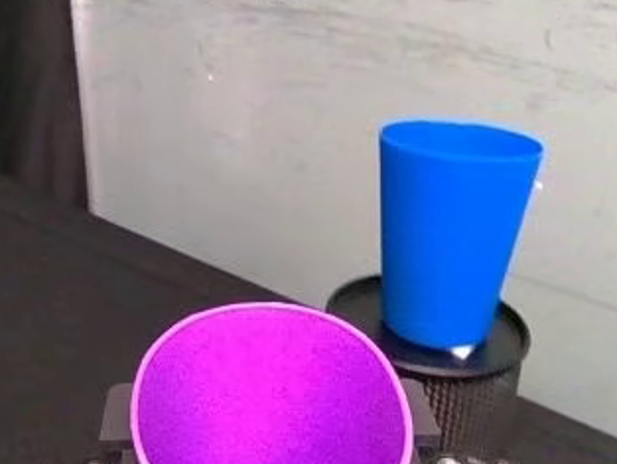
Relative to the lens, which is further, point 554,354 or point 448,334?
point 554,354

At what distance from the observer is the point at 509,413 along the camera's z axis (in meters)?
0.338

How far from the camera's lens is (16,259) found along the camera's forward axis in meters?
0.580

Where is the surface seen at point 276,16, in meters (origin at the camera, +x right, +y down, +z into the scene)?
(-0.035, -0.239, 0.848)

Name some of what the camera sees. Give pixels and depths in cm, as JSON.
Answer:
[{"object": "cup", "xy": [269, 447], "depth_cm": 17.6}]

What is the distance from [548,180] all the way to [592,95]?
0.278ft

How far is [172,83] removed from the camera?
3.215 ft

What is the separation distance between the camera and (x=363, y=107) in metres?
0.812

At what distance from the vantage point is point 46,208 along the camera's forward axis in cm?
68.3

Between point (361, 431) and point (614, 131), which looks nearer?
point (361, 431)

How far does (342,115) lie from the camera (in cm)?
83.3

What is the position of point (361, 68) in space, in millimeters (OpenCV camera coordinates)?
(54, -169, 801)

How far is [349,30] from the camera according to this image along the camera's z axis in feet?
2.612

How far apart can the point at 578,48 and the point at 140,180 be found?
0.616m

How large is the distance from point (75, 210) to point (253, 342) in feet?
1.828

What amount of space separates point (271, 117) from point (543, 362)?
38.2cm

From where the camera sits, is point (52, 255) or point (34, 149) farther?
point (34, 149)

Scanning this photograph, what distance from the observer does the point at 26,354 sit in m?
0.463
